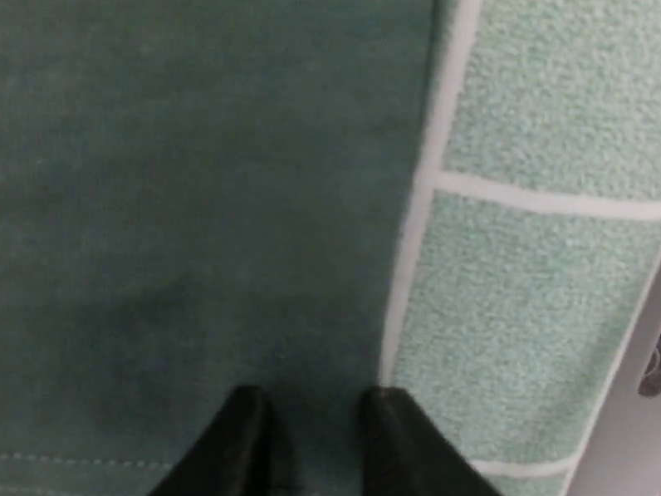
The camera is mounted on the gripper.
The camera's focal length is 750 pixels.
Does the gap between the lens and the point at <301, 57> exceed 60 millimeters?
Yes.
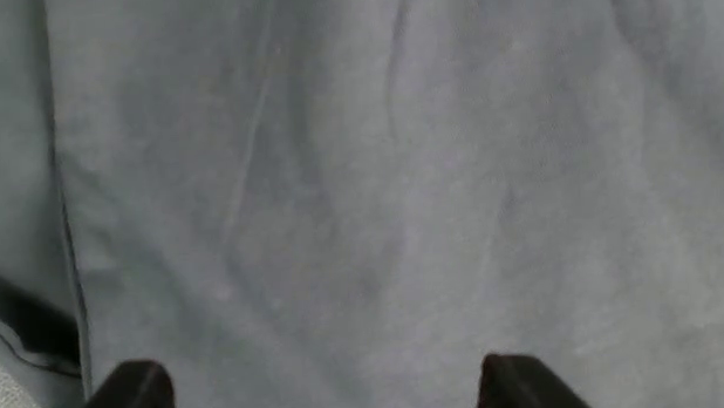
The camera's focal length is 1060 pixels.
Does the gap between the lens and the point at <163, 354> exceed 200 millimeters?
Yes.
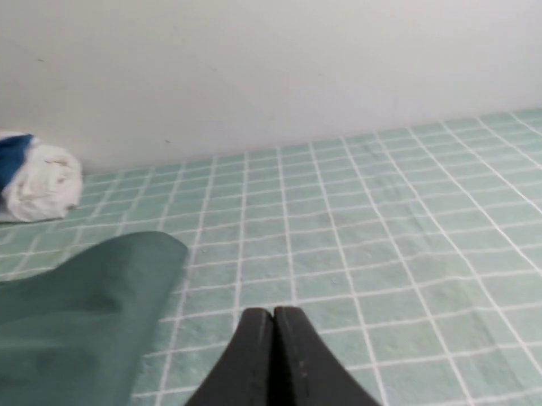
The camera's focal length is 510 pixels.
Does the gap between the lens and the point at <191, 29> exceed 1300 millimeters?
No.
